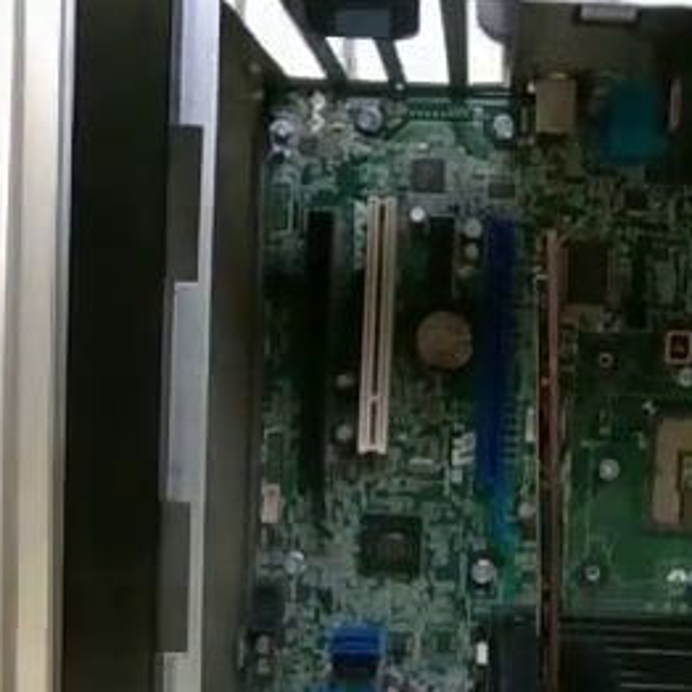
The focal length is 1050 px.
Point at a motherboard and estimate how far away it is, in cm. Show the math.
Location: (492, 270)
Opposite edges: (624, 670), (632, 89)
Size in pixels = √((632 - 624)² + (670 - 89)²) = 581 px
True size ≈ 19.5 cm
Depth = focal length × true size / size in pixels = 1050 × 19.5 / 581 = 35.2 cm
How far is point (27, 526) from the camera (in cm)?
38.2
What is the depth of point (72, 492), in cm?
20.7
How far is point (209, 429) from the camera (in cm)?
21.9
